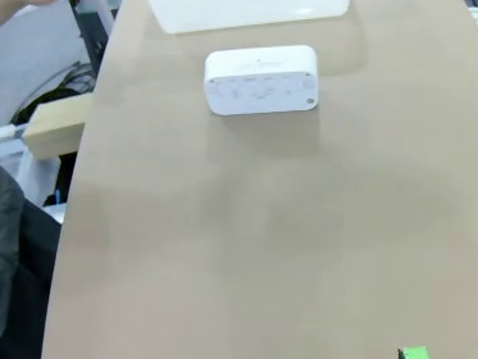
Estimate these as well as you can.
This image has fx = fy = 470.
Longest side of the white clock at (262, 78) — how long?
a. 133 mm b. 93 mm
a

